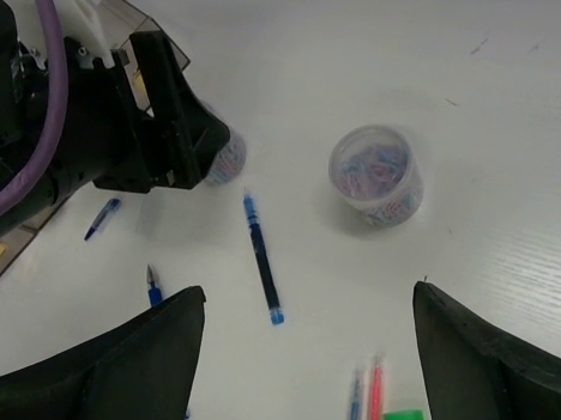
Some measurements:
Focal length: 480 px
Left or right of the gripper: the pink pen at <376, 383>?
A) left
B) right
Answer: B)
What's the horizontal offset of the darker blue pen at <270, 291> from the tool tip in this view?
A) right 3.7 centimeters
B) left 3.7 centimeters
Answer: B)
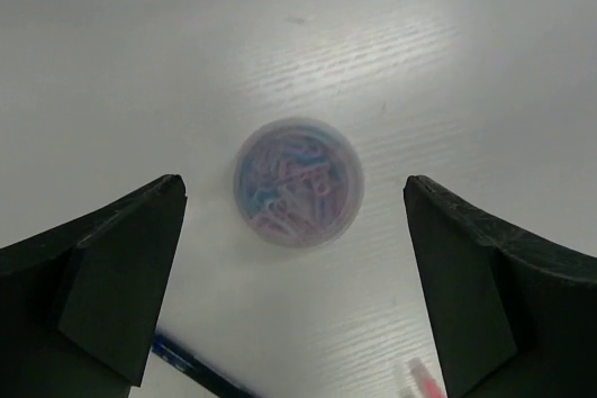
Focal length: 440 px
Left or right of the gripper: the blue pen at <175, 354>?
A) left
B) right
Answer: A)
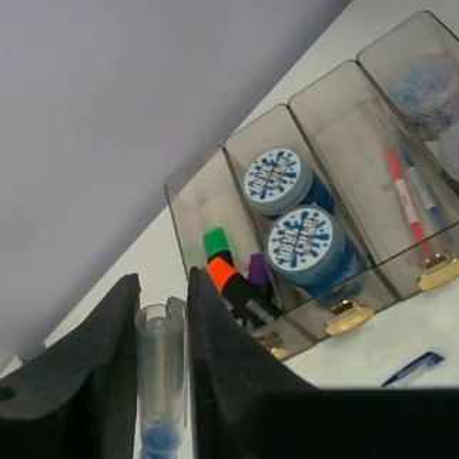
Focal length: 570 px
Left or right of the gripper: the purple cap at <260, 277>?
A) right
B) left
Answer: A)
